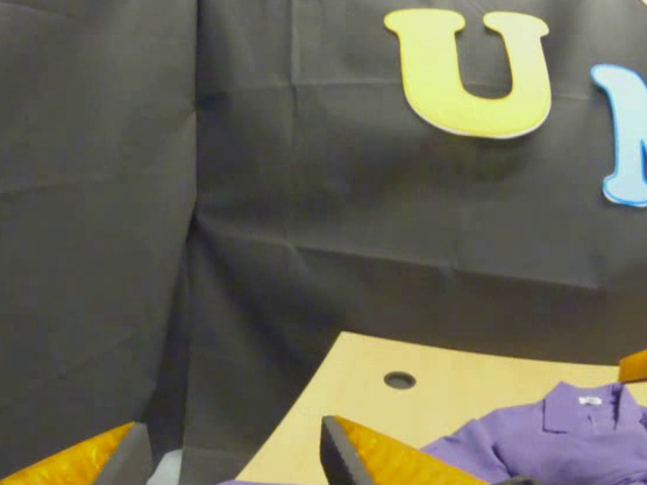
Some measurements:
The distance between the lens and pixel (8, 386) is 42cm.
Pixel (390, 16) lies at roughly 73cm from the camera.
The camera is separated from pixel (452, 92) by 71cm.
Pixel (319, 72) is at a depth of 81cm.
In this image, the depth of pixel (450, 337) is roughly 76cm.
From the camera, pixel (299, 49) is more distant than pixel (517, 290) by 12cm.
